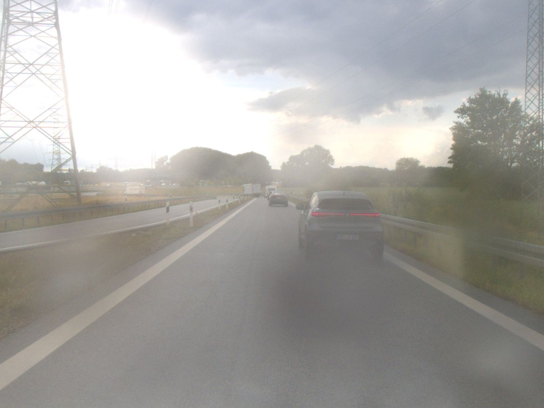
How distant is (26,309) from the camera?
8735 millimetres

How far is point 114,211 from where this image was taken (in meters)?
51.0

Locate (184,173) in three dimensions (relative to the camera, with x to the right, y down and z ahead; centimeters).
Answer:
(-379, -126, 2898)

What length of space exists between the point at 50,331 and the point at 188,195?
21.9 m

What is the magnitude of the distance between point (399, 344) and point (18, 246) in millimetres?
13822

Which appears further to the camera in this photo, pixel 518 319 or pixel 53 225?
pixel 53 225

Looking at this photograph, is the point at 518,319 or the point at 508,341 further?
the point at 518,319

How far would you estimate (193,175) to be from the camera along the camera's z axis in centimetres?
2903

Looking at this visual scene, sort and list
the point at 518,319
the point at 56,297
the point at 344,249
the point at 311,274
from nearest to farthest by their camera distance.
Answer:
the point at 518,319 → the point at 56,297 → the point at 311,274 → the point at 344,249

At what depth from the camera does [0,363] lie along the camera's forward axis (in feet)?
19.1

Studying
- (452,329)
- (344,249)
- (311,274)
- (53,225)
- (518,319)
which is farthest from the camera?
(53,225)

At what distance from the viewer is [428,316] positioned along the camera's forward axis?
8.46m

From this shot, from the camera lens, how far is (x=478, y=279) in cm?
1175

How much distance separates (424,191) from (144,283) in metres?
20.3

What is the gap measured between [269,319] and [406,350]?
196cm

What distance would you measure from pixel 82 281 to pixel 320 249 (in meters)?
4.94

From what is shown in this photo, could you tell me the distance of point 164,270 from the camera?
1298 centimetres

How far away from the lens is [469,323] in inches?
318

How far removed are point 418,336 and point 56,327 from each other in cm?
393

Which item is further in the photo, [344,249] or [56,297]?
[344,249]

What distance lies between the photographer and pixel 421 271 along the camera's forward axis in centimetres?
1340

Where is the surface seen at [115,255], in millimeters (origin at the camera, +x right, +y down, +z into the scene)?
(-3814, 1199, 16394)

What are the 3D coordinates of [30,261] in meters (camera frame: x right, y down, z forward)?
(-5.45, 1.24, 15.15)
